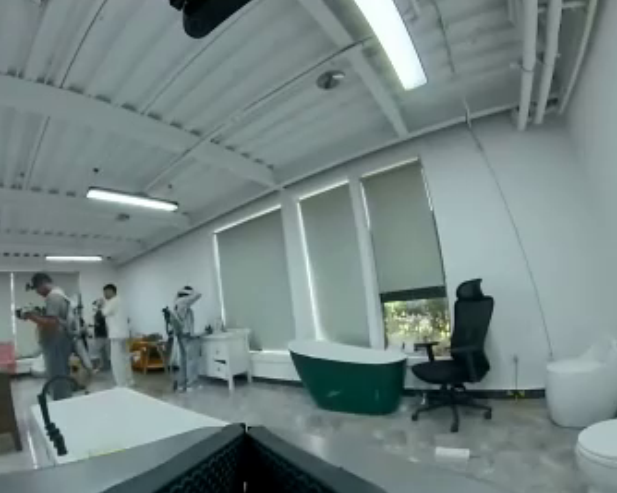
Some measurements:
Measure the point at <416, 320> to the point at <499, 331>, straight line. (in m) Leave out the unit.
0.85
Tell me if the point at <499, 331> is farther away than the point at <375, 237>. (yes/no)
No.
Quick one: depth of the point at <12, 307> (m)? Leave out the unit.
3.52
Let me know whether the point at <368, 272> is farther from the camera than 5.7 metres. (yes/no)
No.
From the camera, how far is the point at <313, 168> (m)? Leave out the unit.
3.33
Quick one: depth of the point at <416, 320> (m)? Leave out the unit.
2.94
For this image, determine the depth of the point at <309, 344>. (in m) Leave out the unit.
3.00
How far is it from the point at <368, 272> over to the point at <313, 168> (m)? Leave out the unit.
1.35
